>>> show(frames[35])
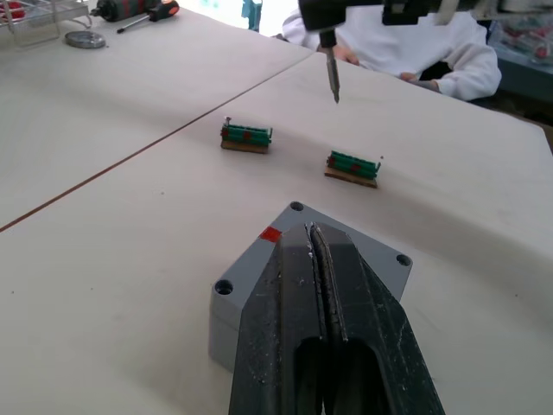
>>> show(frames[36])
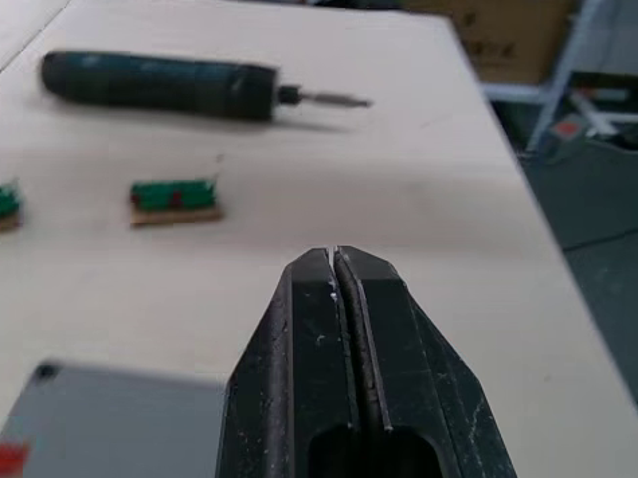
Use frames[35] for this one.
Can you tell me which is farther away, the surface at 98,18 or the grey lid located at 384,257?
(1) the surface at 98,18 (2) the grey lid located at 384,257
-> (1) the surface at 98,18
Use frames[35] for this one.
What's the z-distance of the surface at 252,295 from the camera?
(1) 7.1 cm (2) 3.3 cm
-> (1) 7.1 cm
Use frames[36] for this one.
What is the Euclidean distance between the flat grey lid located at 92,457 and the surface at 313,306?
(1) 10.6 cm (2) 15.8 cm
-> (1) 10.6 cm
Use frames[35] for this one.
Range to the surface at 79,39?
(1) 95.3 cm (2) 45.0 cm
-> (2) 45.0 cm
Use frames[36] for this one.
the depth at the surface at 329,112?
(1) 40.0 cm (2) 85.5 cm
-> (1) 40.0 cm
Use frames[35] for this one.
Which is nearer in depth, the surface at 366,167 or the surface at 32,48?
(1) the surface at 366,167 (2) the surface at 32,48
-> (1) the surface at 366,167
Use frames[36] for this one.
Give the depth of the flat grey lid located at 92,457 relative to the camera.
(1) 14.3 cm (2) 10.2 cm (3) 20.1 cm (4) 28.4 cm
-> (1) 14.3 cm
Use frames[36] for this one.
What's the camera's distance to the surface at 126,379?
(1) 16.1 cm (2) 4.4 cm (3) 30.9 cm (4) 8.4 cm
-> (1) 16.1 cm
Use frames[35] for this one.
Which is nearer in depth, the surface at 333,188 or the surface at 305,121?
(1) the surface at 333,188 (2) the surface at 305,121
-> (1) the surface at 333,188
